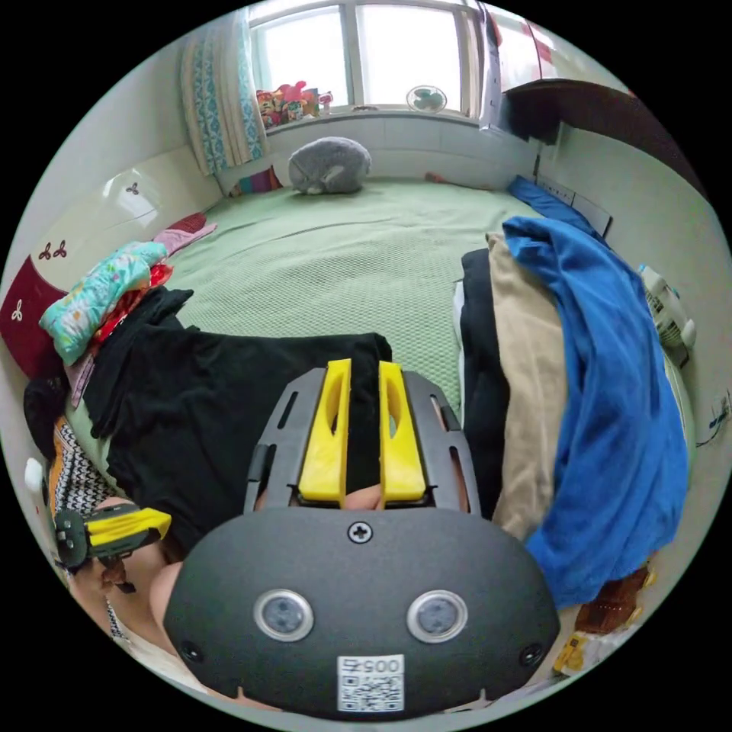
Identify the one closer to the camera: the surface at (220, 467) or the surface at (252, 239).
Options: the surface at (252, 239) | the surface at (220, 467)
the surface at (220, 467)
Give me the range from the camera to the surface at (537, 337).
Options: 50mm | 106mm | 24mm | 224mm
106mm
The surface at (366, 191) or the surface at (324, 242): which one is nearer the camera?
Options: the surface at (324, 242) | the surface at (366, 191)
the surface at (324, 242)
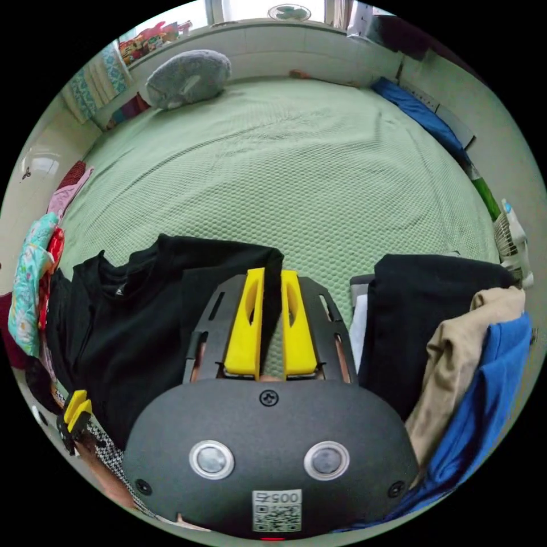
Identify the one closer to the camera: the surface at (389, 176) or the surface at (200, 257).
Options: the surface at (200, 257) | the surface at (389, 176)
the surface at (200, 257)
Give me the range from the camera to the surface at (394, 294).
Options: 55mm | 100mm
100mm
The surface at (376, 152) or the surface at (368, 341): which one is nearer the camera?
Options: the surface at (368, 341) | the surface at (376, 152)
the surface at (368, 341)
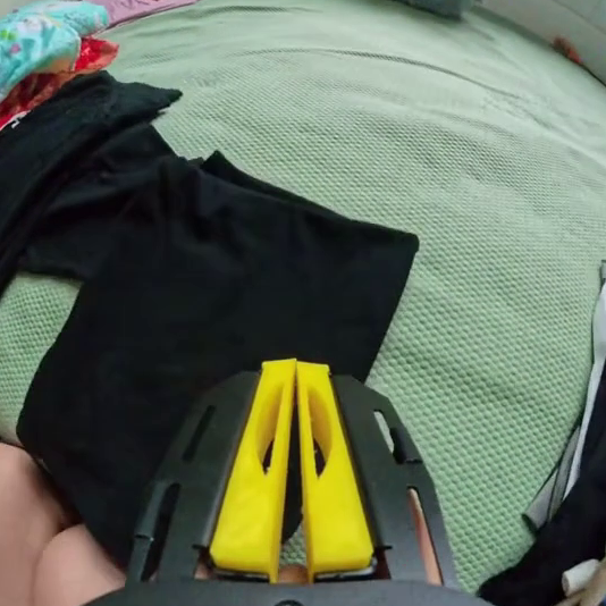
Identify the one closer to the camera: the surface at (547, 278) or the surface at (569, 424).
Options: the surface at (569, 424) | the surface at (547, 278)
the surface at (569, 424)
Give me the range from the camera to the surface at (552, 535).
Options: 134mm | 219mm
134mm
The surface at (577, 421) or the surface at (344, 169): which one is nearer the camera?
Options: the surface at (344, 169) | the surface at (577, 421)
the surface at (577, 421)
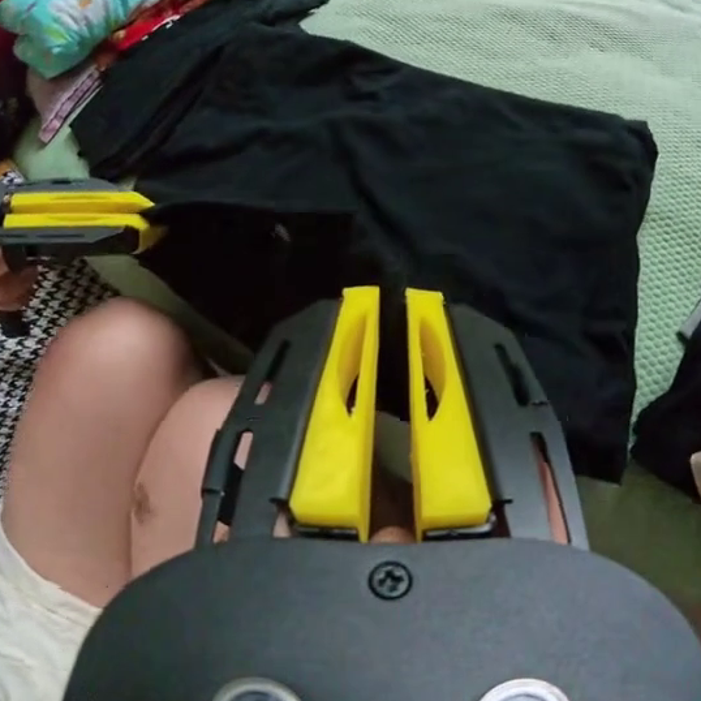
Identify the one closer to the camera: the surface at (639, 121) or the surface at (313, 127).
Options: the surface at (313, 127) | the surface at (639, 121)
the surface at (639, 121)
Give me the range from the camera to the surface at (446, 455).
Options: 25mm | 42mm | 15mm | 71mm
71mm
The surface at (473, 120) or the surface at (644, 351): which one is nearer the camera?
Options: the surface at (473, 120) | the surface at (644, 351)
the surface at (644, 351)
